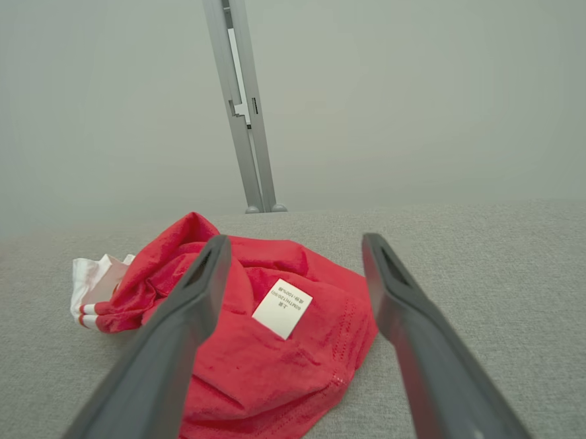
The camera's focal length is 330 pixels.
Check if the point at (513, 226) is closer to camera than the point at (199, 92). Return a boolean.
True
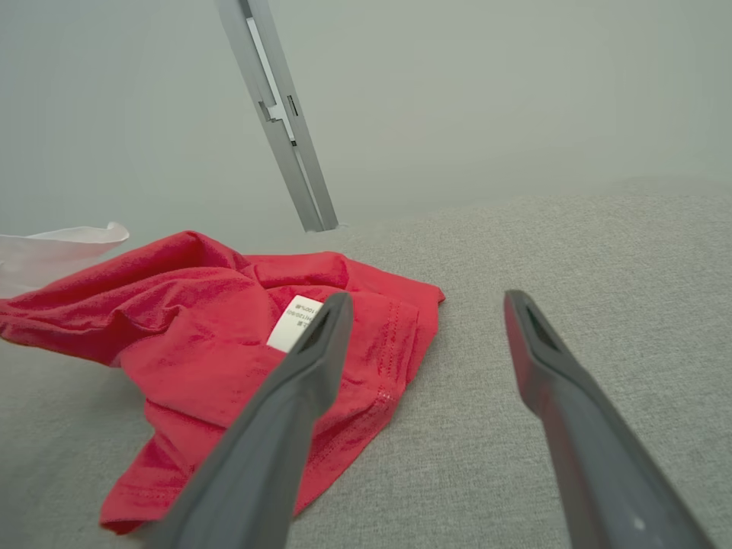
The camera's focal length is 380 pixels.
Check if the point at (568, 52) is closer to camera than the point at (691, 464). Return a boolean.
False
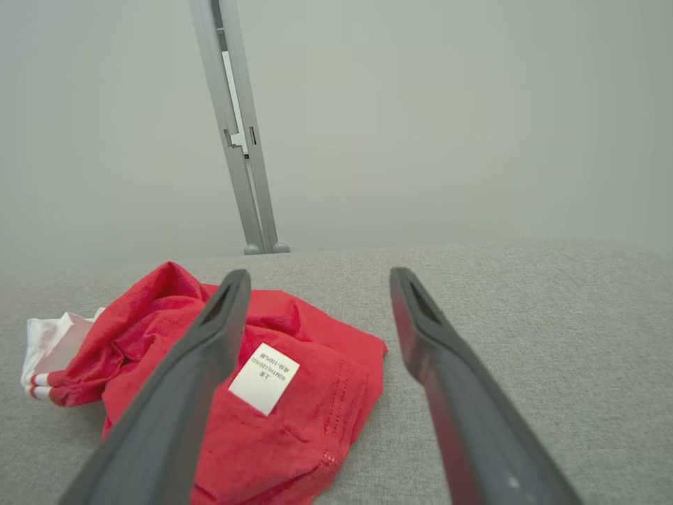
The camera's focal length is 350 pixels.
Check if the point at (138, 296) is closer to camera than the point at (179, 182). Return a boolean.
True
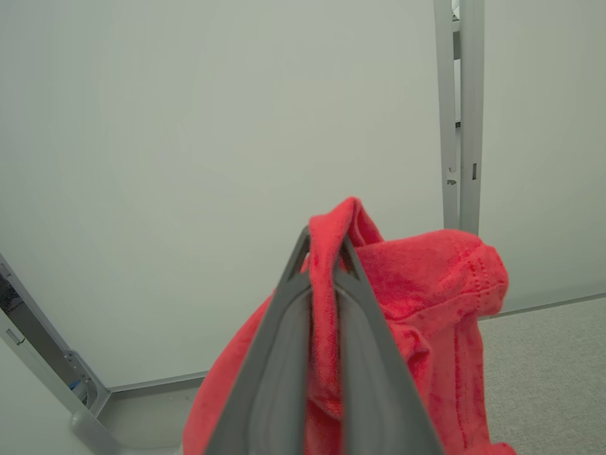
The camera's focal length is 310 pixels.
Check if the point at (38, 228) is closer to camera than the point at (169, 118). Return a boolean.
False
